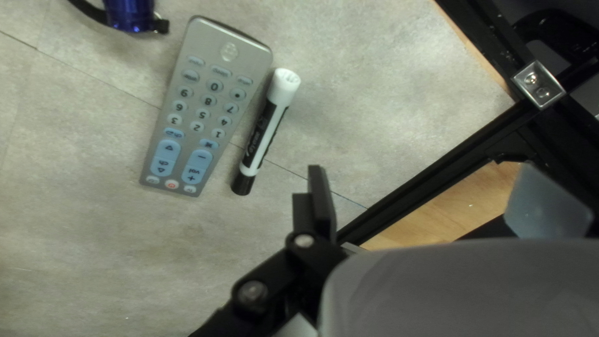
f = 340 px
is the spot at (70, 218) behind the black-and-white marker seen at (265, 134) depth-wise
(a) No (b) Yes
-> (b) Yes
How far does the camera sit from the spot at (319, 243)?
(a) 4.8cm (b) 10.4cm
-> (b) 10.4cm
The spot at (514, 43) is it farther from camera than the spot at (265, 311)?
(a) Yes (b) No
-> (a) Yes
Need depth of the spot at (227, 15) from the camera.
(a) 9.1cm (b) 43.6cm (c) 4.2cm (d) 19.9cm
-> (d) 19.9cm
